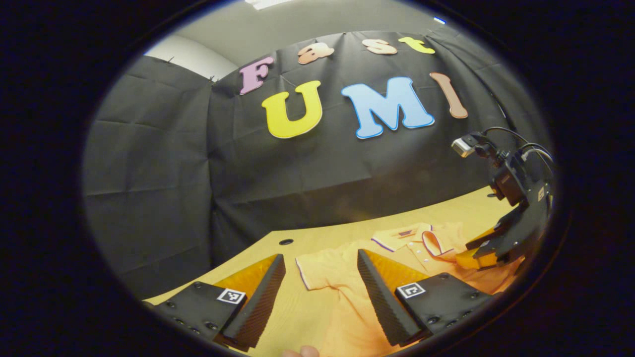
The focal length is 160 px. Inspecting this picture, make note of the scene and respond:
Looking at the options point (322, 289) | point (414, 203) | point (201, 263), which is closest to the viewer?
point (322, 289)

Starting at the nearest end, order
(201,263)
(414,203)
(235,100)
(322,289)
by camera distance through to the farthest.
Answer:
1. (322,289)
2. (414,203)
3. (201,263)
4. (235,100)

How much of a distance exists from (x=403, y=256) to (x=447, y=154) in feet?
1.914

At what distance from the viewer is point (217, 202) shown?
0.910 meters

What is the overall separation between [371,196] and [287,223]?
436mm

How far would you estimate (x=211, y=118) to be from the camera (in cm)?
93.8

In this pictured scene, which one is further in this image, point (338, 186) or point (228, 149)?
point (228, 149)

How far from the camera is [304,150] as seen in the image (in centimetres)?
73.6

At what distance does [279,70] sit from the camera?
2.663 ft

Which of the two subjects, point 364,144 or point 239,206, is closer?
point 364,144

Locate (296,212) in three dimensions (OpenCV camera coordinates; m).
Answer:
(-0.098, 0.171, 0.756)

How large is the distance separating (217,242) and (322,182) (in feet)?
2.918

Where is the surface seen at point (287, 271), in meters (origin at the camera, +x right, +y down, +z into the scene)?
(-0.078, 0.273, 0.360)

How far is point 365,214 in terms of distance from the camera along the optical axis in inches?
26.07

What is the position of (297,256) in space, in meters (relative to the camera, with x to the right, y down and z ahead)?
(-0.058, 0.264, 0.442)

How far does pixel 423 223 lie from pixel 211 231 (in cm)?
118.5

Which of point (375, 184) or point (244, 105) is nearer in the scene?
point (375, 184)

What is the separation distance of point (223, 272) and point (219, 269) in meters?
0.039

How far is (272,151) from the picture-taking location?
0.791m

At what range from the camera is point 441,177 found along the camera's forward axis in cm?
55.9

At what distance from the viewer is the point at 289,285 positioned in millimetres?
294

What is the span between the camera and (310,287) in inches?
10.90

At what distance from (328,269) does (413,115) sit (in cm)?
76.5
